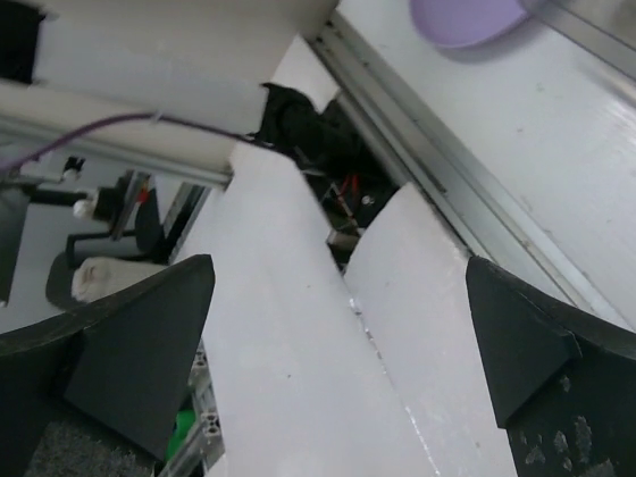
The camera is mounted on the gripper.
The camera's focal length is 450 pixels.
Prompt: The distance from the gripper fingertips to the lavender round plastic plate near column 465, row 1 is what, in mm?
Response: 418

